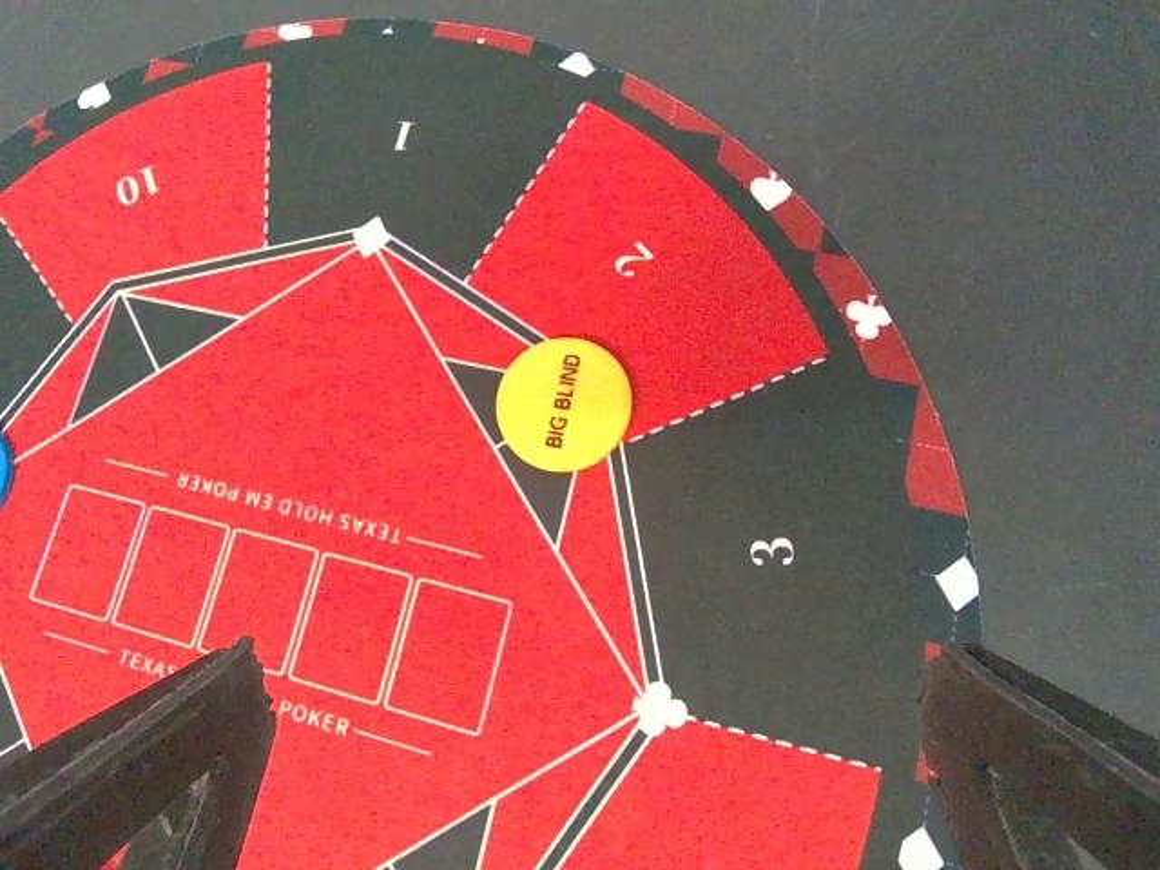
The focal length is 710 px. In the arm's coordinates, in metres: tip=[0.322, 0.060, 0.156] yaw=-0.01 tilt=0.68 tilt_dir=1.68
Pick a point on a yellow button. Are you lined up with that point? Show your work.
Yellow button: pixel (566, 394)
Spot straight below the gripper: (634, 633)
Gap right in the image ~ -0.023 m
Gap up in the image ~ 0.083 m
Image right, in the arm's axes = (cos(yaw), sin(yaw)) = (cos(-0.01), sin(-0.01)) = (1.000, -0.010)
Image up, in the arm's axes = (-sin(yaw), cos(yaw)) = (0.010, 1.000)
Move = gap right * image right + gap up * image up = -0.023 * (1.000, -0.010) + 0.083 * (0.010, 1.000) = (-0.022, 0.083) m
New position = tip + move = (0.322, 0.060) + (-0.022, 0.083) = (0.300, 0.143) m
Length of the move = sqrt((-0.022)**2 + 0.083**2) = 0.086 m
Lined up (within 0.02 m)? 0.086 >= 0.02, so no
